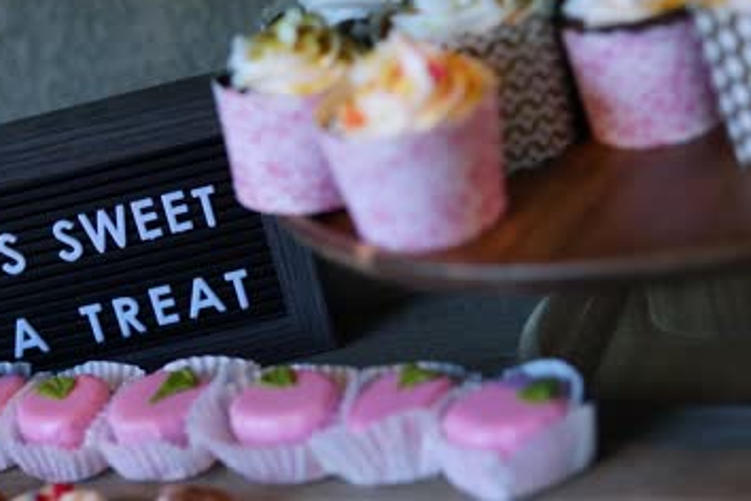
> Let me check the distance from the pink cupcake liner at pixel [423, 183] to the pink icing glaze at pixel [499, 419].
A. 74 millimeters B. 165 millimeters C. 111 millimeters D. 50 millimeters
C.
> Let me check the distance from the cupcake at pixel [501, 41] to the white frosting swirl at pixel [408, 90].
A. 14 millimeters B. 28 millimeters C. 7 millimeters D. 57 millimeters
D.
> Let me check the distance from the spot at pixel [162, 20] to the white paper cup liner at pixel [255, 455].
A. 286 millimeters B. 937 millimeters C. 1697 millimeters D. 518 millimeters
A.
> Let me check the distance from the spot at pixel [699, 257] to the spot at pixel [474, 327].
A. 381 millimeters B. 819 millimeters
A.
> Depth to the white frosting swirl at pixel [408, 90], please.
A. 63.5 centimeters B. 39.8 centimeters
A.
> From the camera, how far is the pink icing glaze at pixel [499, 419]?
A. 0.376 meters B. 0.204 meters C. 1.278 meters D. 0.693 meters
D.
